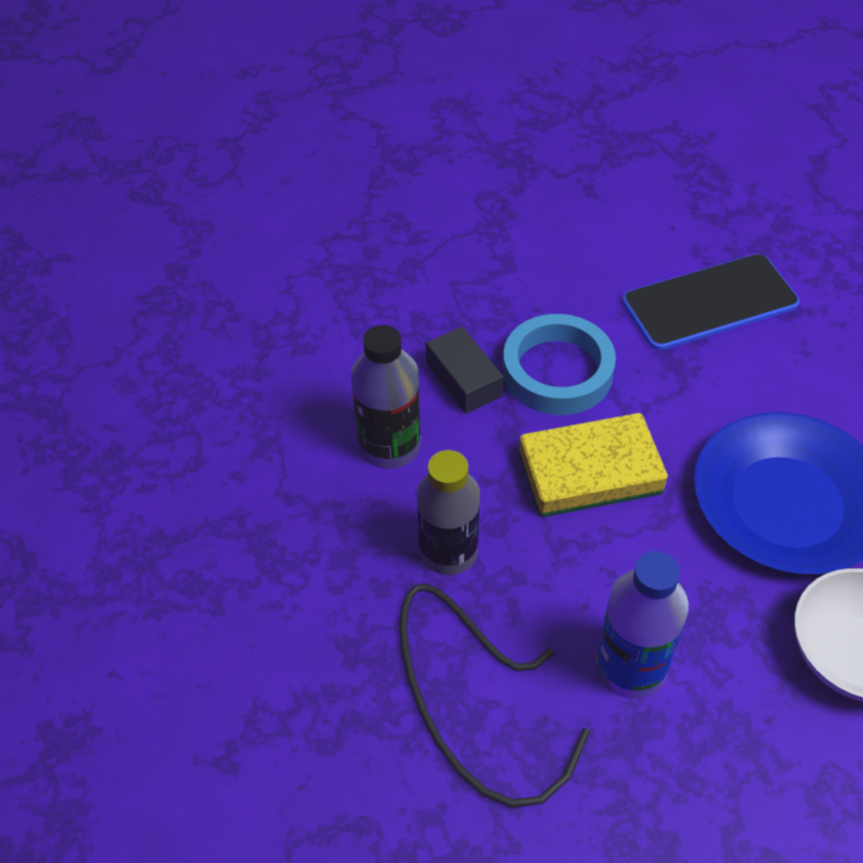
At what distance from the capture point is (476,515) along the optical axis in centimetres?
90.0

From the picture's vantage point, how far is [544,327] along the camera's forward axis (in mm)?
1079

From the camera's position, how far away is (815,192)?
1.216 metres

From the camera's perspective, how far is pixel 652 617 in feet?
2.594

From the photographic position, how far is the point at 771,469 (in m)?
1.000

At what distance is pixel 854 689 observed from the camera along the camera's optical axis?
2.864ft

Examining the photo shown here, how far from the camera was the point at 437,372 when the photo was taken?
1.063 m

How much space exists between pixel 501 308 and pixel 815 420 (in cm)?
31.0

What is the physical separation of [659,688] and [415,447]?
11.40 inches

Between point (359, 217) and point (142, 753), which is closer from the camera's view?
point (142, 753)

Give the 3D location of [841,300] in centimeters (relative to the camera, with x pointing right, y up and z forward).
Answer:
(39.8, 12.7, 112.3)

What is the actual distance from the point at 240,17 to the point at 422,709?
93.4 cm

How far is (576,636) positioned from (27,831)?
43.0 cm

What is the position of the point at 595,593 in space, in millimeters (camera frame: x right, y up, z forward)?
(133, -130, 934)

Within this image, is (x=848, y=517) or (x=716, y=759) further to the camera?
(x=848, y=517)

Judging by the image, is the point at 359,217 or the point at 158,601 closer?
the point at 158,601

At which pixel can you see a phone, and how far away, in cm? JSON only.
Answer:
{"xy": [709, 301], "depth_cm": 111.4}

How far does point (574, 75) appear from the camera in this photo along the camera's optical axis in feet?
4.407
